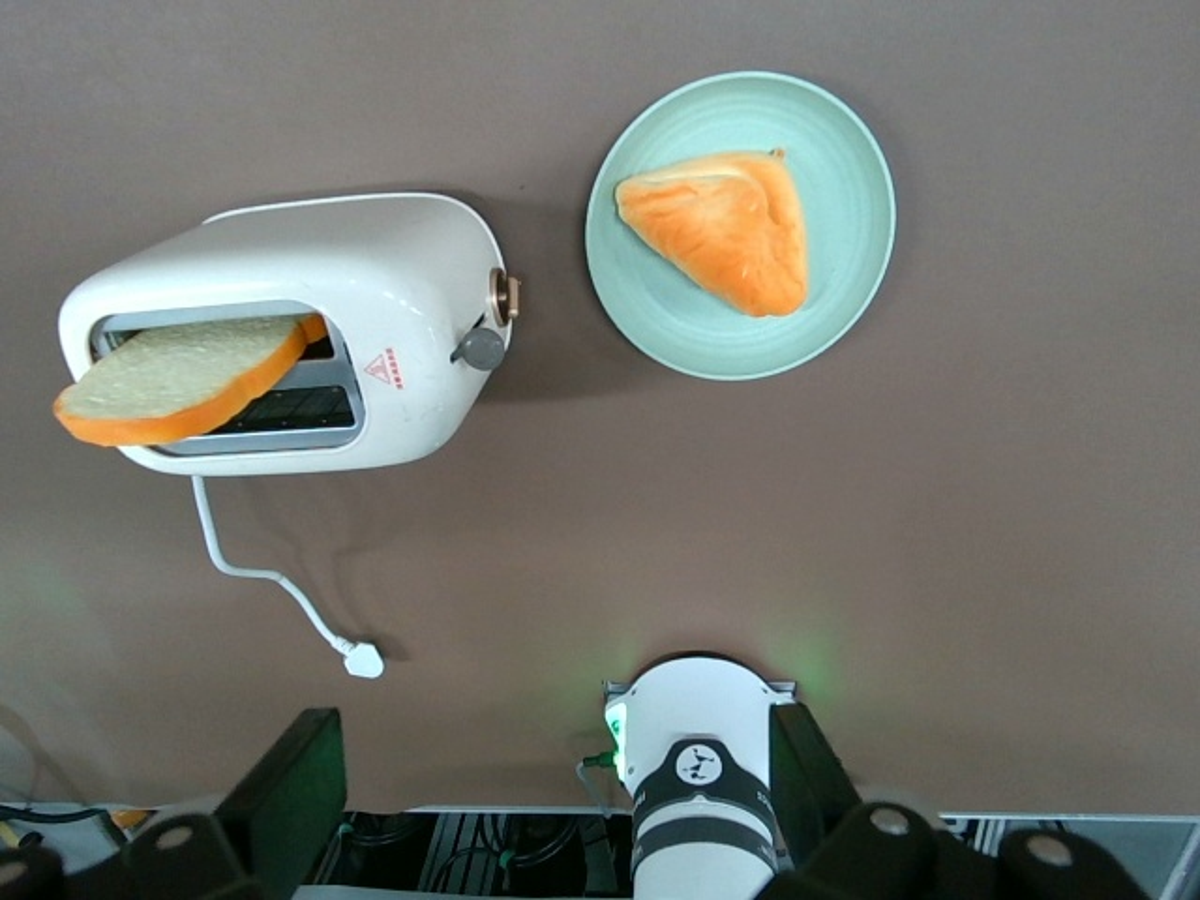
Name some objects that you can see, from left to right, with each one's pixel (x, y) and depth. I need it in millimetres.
bread slice: [164, 385], 354 mm
white toaster: [415, 297], 373 mm
bread slice: [734, 224], 443 mm
light green plate: [842, 175], 456 mm

